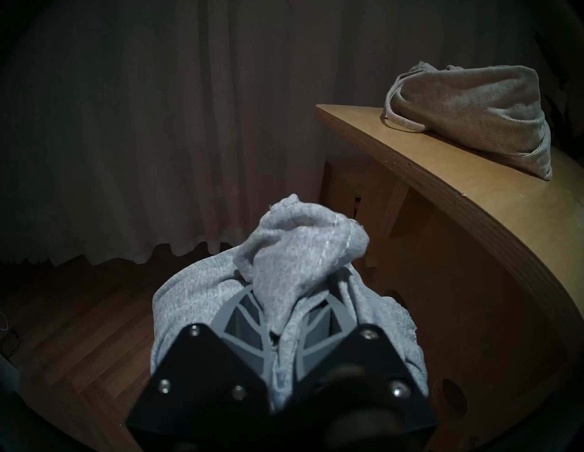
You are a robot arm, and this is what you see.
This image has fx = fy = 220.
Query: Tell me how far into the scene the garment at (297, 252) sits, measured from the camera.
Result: About 11.2 centimetres.
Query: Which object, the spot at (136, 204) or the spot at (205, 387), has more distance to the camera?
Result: The spot at (136, 204).
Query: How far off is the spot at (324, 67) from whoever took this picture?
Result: About 76.7 centimetres.
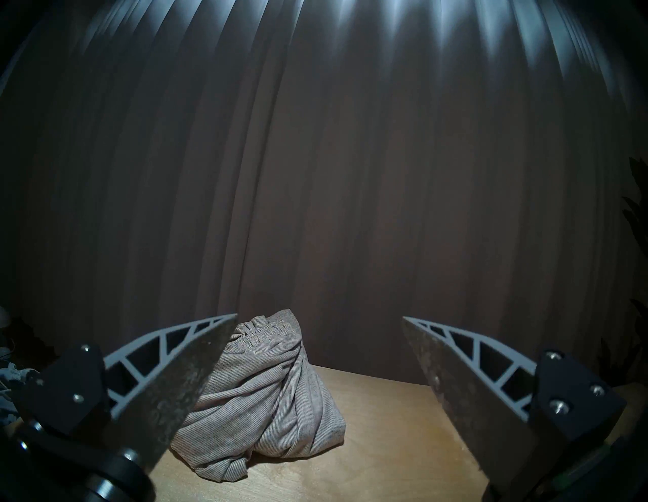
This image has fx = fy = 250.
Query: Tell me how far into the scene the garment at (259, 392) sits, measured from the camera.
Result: About 22.6 centimetres.
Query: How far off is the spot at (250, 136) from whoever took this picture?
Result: About 97.3 centimetres.
